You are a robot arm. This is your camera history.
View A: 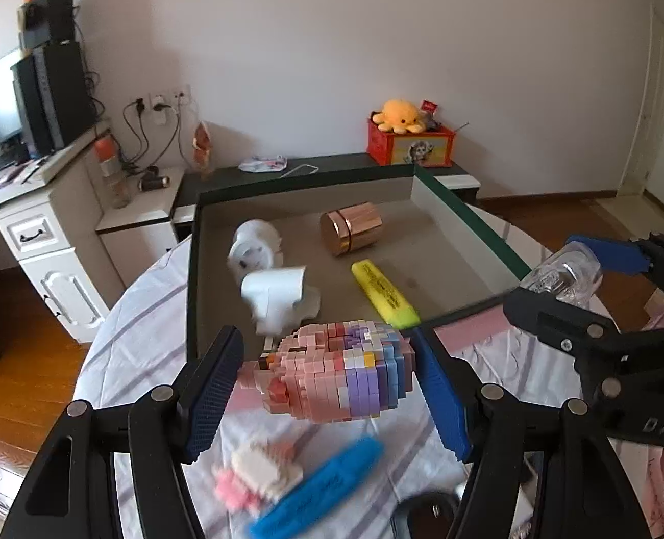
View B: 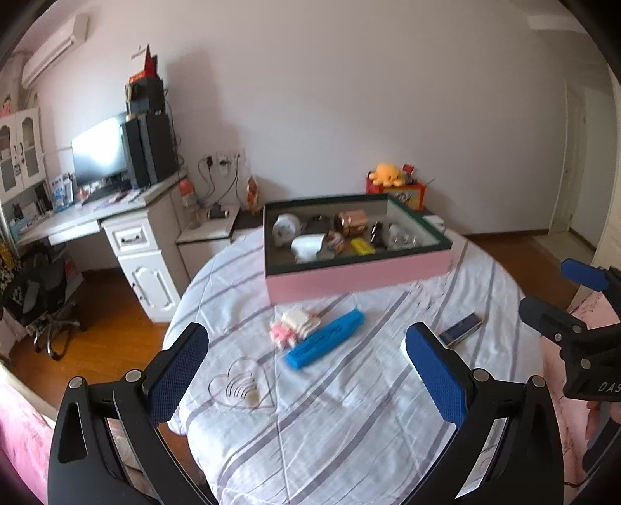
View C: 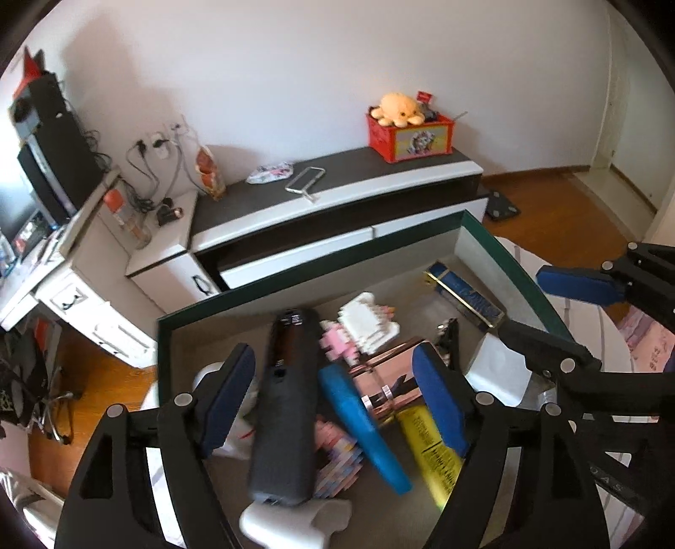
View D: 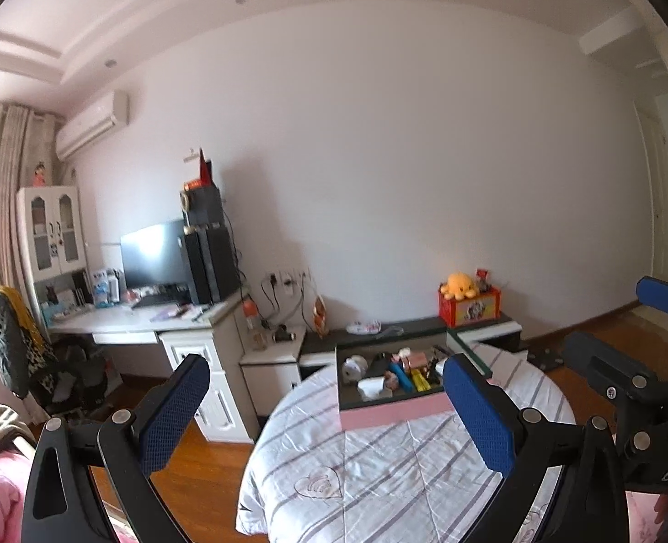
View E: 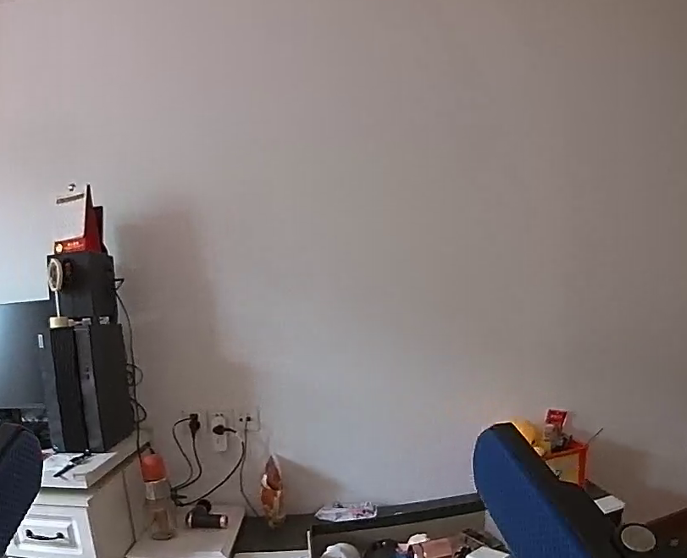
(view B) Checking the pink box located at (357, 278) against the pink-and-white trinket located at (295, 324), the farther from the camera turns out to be the pink box.
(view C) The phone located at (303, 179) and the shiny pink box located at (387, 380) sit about 90.7 centimetres from each other.
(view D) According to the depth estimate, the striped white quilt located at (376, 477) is 31.1 centimetres from the camera.
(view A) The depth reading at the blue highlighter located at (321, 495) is 15.4 centimetres.
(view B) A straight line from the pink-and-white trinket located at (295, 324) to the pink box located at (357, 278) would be 11.0 centimetres long.
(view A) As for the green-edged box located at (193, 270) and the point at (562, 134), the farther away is the point at (562, 134).
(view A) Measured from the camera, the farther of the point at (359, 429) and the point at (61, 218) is the point at (61, 218).
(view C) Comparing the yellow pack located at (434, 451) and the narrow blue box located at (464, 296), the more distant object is the narrow blue box.
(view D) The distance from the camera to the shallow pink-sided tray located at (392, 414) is 42.0 centimetres.
